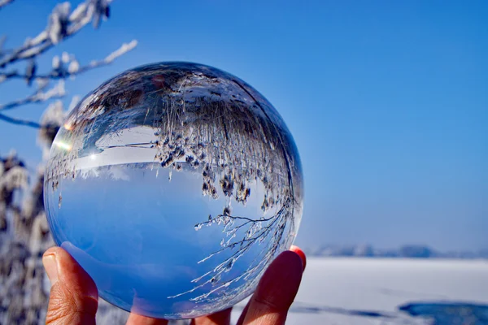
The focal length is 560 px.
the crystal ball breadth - 80 mm
